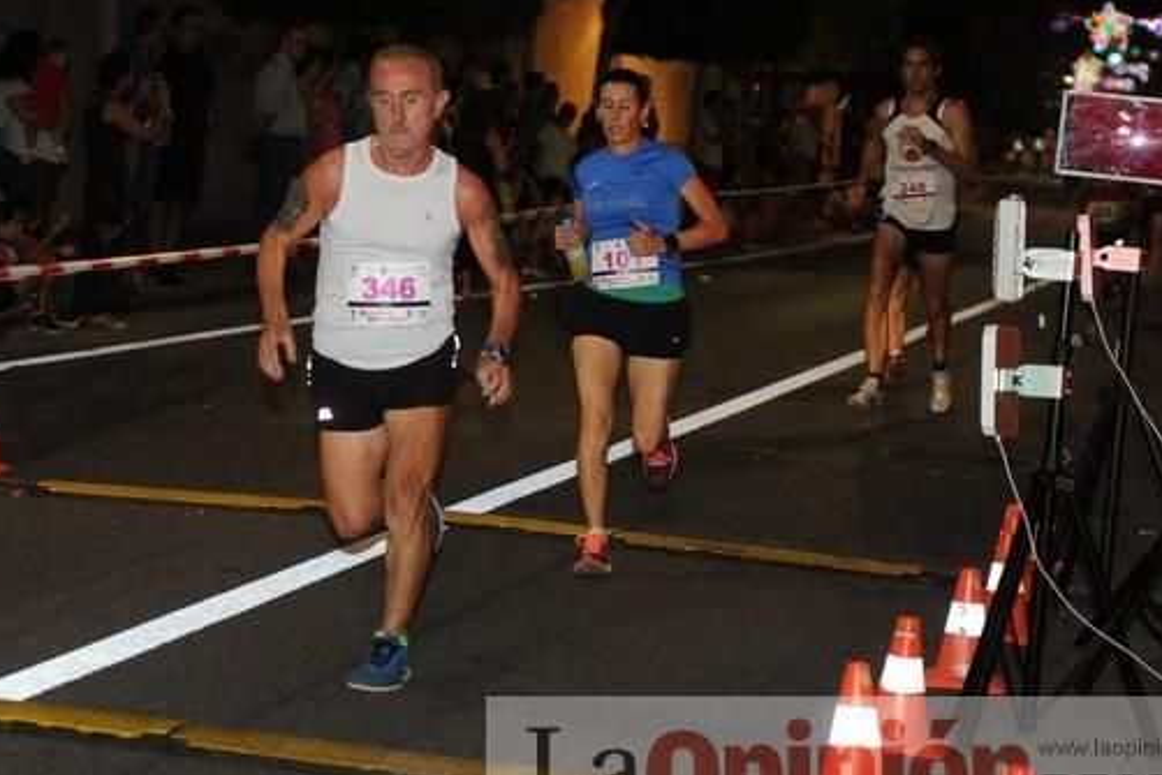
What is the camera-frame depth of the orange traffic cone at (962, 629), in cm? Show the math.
Edge pixels: (978, 567), (942, 692)
Real size parallel to the image plane ≈ 38.8 cm
Size in the image = √((978 - 942)² + (692 - 567)²) = 130 px
Focal length ≈ 2500 px
Distance = focal length × real size / size in the image = 2500 × 38.8 / 130 = 746.2 cm
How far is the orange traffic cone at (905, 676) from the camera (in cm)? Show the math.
Edge pixels: (898, 617), (911, 754)
Real size parallel to the image plane ≈ 35.8 cm
Size in the image = √((911 - 898)² + (754 - 617)²) = 138 px
Distance = focal length × real size / size in the image = 2500 × 35.8 / 138 = 648.6 cm
